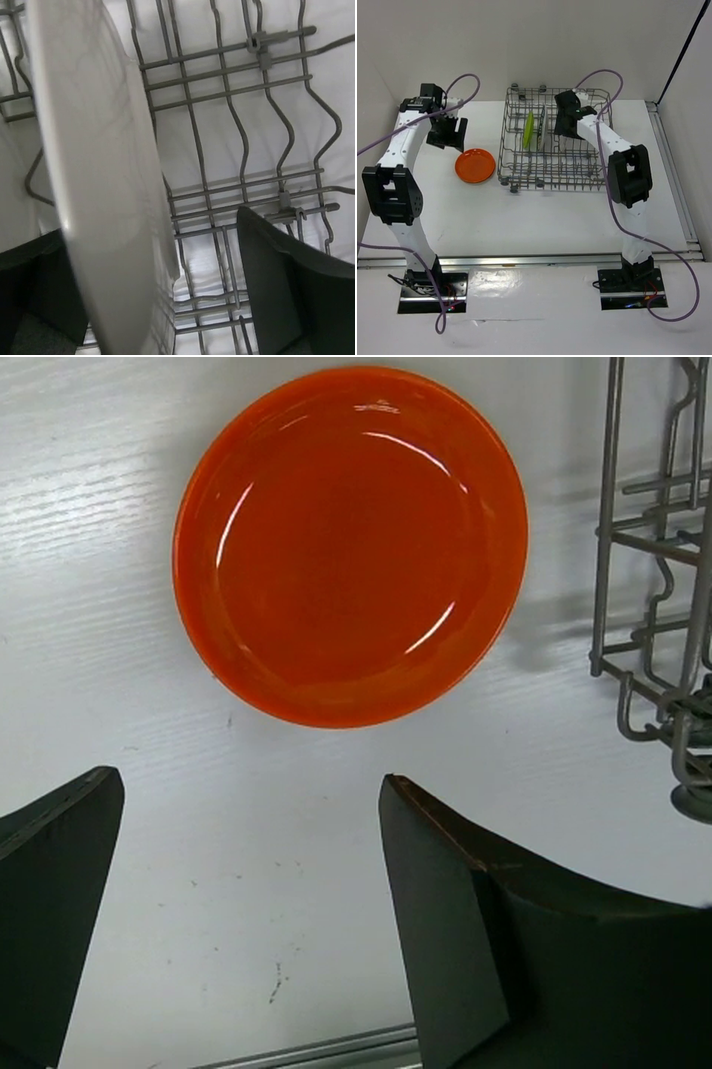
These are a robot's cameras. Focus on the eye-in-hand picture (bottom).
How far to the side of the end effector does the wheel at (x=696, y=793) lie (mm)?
180 millimetres right

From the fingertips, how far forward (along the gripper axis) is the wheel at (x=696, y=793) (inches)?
1.8 inches

